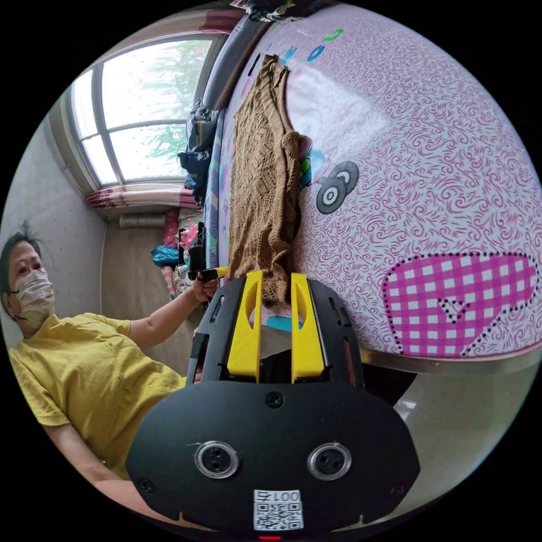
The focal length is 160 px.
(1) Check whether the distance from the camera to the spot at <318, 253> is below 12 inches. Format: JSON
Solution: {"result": true}
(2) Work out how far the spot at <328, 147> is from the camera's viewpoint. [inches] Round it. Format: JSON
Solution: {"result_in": 5}
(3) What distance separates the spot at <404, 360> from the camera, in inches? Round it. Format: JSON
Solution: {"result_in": 3}
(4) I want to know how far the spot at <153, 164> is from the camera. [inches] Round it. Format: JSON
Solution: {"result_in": 72}
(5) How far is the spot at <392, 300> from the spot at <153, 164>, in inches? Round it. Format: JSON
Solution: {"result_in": 131}
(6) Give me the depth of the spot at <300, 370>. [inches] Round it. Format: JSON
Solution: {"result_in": 2}
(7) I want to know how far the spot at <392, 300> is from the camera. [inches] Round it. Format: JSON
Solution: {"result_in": 4}
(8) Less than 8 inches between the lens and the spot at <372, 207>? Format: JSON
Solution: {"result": true}
